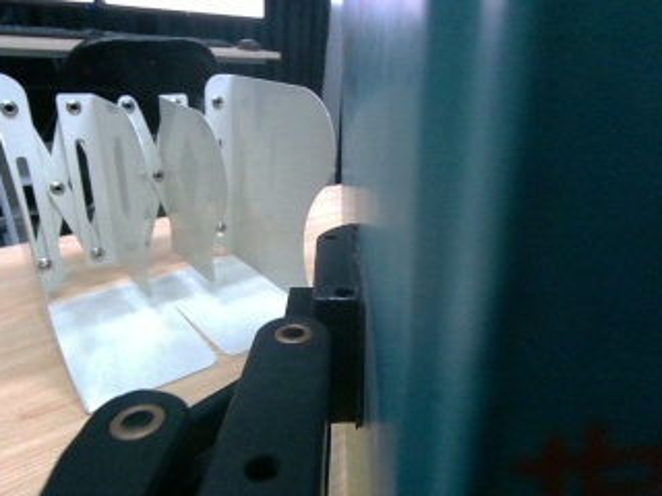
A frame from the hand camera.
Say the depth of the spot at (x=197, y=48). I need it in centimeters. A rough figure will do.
The depth is 122 centimeters.

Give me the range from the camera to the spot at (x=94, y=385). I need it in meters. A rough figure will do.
I'd say 0.28 meters.

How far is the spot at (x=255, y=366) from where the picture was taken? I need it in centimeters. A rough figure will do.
That's 7 centimeters.

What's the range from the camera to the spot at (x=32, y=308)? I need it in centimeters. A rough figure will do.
About 35 centimeters.

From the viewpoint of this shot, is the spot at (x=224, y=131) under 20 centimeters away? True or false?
false

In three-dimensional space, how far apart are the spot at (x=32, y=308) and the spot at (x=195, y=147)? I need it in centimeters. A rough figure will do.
Roughly 18 centimeters in a straight line.

